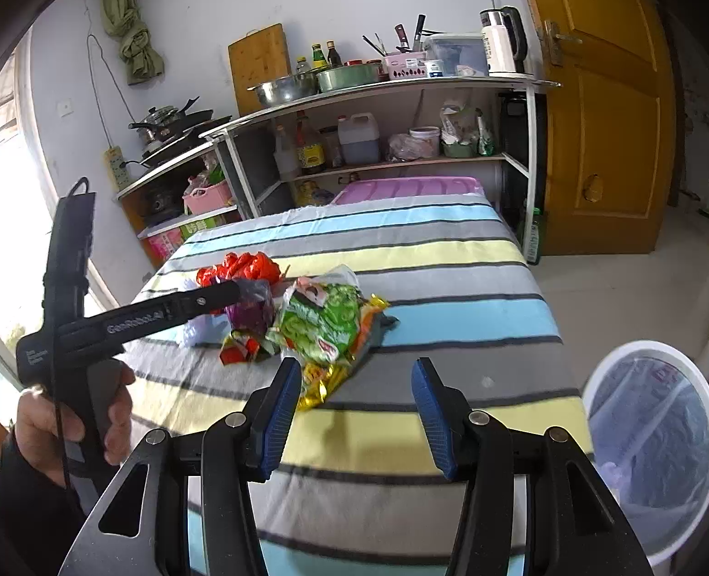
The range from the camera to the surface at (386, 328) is 9 inches.
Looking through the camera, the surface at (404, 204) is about 16 inches away.
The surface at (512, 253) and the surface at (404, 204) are 7 inches apart.
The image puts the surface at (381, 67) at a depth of 30 inches.
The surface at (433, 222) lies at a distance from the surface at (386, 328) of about 8 inches.
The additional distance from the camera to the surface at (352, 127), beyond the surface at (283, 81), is 8 inches.
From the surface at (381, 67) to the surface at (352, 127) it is 11 inches.
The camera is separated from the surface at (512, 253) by 11 inches.
